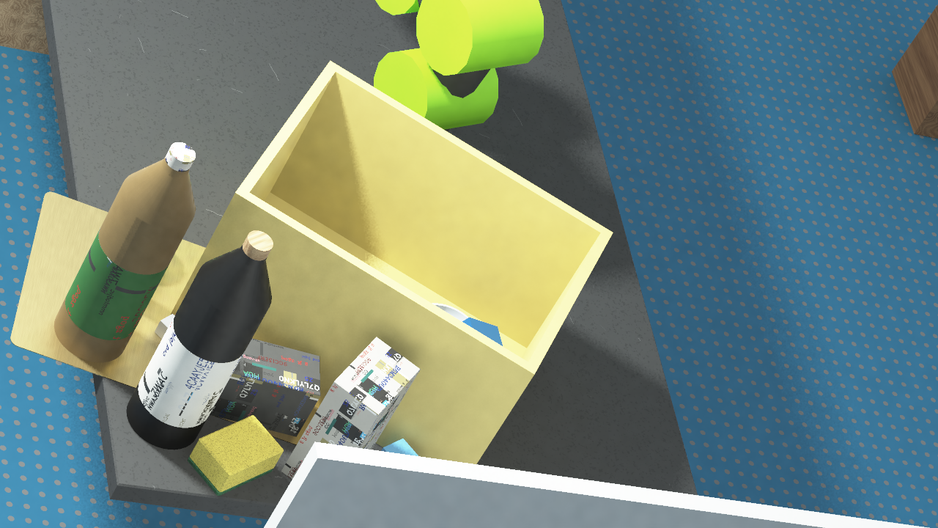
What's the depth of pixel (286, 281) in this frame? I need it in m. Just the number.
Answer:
4.06
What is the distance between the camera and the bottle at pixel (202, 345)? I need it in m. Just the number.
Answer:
3.89
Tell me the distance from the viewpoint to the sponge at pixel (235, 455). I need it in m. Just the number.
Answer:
3.98
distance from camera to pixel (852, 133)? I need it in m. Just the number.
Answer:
6.59
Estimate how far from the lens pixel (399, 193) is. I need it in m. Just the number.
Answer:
4.30
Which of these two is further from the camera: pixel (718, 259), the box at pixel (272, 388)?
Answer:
pixel (718, 259)
